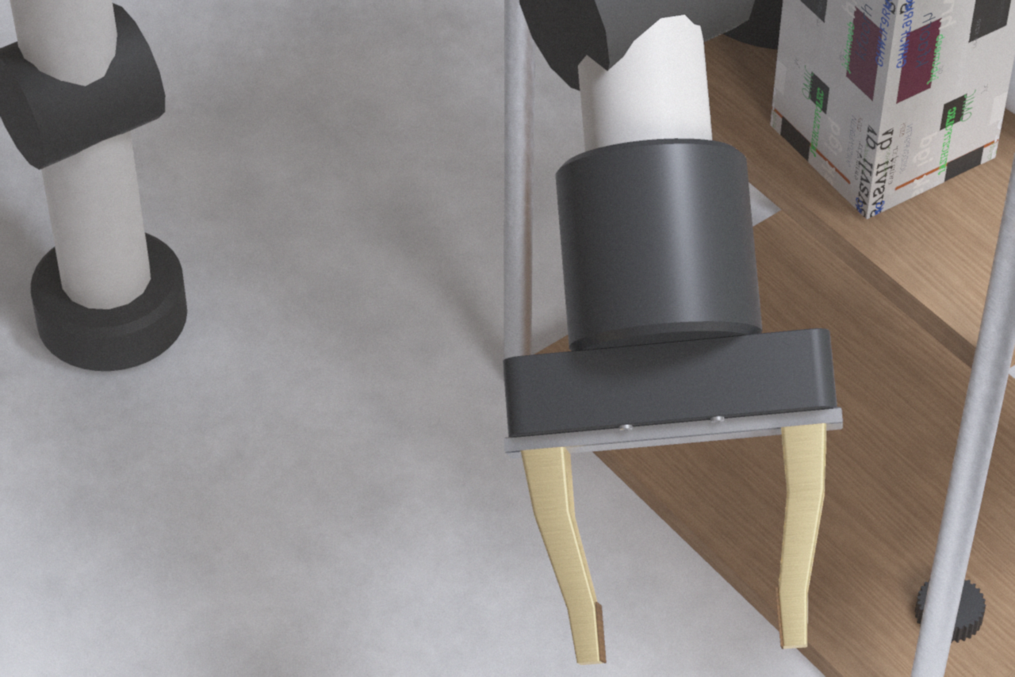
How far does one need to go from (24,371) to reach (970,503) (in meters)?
0.56

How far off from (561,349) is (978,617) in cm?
27.6

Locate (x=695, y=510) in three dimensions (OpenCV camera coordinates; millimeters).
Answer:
(97, 89, 1376)

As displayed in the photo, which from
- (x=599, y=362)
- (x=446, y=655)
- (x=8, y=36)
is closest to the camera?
(x=599, y=362)

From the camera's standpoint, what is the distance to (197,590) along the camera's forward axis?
135.7 centimetres

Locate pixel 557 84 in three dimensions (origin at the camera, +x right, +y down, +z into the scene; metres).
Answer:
(0.030, -0.153, 1.612)

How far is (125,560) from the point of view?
4.495 feet

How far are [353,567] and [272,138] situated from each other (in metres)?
0.32

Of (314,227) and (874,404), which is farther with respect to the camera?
(314,227)

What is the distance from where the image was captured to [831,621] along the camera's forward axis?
1.33 meters

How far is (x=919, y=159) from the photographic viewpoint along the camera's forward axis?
1121mm

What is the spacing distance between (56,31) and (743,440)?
1.359ft

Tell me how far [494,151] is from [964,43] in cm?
52.6

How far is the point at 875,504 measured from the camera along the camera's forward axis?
1379 mm

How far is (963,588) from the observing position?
1328 millimetres

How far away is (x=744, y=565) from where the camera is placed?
135.2 centimetres

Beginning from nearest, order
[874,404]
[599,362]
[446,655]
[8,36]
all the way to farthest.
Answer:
[599,362]
[446,655]
[874,404]
[8,36]

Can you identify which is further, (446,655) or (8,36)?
(8,36)

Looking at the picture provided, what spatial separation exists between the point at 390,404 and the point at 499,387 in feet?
0.20

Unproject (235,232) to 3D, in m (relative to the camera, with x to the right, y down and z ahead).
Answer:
(-0.155, -0.061, 1.527)

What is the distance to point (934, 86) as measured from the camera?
109.1cm

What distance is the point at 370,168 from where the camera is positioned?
1563 mm

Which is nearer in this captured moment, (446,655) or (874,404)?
(446,655)
